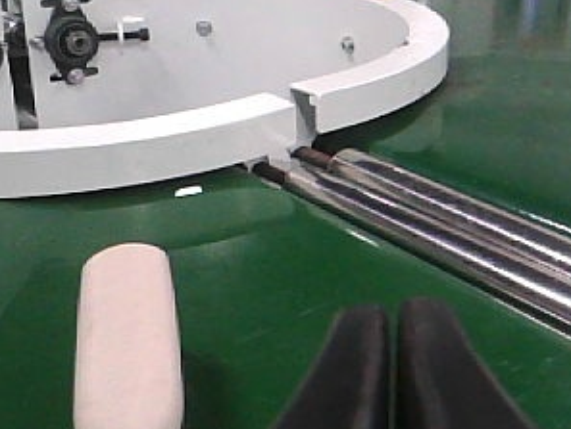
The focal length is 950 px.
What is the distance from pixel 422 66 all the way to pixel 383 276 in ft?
1.021

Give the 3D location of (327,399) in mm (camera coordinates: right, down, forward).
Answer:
(4, 18, 93)

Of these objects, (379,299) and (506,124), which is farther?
(506,124)

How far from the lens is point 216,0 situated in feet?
3.791

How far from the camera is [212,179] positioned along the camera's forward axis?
67.1 cm

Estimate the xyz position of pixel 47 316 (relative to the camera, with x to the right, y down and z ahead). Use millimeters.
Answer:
(-121, 51, 511)

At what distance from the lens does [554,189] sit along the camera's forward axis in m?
0.642

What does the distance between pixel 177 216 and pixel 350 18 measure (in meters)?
0.523

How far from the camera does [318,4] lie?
3.615 feet

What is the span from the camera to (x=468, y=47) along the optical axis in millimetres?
1001

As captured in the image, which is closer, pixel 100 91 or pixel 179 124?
pixel 179 124

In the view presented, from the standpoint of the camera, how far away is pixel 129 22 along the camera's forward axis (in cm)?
115.0

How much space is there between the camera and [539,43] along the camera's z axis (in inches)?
39.69

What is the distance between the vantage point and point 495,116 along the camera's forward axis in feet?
2.579

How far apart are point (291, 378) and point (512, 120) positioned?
0.406 meters

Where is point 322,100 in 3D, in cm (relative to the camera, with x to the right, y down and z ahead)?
(2.8, -8.6, 71.5)

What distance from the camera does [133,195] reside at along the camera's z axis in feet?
2.113

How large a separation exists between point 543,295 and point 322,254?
132 mm

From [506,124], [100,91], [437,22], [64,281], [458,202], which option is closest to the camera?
[64,281]

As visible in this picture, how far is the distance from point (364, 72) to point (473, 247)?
0.249m

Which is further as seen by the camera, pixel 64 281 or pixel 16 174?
pixel 16 174

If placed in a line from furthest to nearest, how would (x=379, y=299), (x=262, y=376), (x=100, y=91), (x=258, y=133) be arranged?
(x=100, y=91), (x=258, y=133), (x=379, y=299), (x=262, y=376)

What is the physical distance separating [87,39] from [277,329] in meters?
0.732
